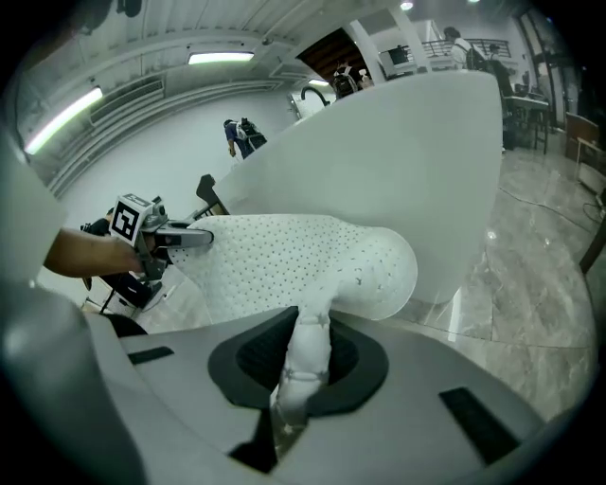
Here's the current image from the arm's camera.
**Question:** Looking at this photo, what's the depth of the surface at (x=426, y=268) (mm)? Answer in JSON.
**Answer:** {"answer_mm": 311}

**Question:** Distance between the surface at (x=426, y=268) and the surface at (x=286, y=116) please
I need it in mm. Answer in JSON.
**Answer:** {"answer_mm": 5037}

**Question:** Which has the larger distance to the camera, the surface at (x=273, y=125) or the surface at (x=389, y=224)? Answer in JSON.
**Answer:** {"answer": "surface at (x=273, y=125)"}

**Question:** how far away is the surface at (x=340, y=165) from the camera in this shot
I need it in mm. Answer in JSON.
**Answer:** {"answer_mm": 287}

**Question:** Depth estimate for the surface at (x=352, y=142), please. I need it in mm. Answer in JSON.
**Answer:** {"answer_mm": 237}

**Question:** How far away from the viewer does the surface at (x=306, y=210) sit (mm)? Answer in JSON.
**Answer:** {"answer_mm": 470}

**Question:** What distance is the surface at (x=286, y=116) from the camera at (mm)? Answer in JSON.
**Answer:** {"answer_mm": 3530}

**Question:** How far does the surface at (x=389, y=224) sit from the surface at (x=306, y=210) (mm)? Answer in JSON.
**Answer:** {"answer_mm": 259}

